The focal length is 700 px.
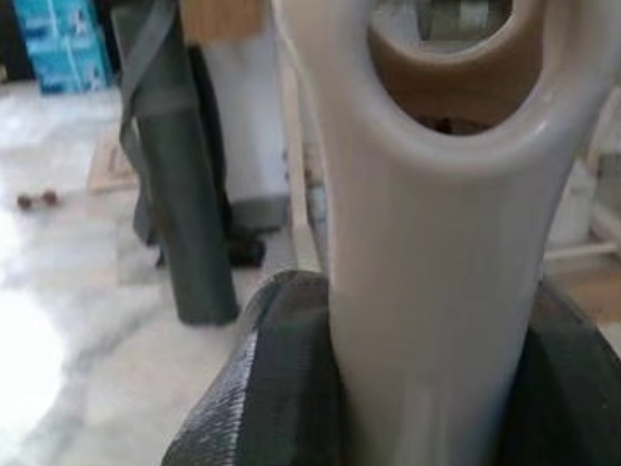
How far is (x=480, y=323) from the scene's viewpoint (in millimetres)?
64

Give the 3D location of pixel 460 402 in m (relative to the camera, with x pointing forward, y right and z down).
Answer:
(0.070, 0.016, 0.018)

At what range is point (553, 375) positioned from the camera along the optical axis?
0.068m

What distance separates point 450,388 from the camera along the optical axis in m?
0.069

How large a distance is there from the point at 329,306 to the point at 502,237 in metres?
0.024

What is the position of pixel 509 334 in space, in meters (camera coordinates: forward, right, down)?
(0.067, 0.020, 0.010)

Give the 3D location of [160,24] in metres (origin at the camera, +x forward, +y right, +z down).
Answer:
(1.144, -0.241, -0.339)

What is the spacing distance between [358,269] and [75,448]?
1.195m

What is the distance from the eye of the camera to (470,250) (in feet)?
0.196

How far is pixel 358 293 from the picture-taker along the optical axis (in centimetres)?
6.6

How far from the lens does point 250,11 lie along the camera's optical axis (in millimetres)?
1076

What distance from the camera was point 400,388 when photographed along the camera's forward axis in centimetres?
6.9

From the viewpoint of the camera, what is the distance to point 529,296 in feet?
0.221

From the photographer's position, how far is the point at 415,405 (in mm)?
70
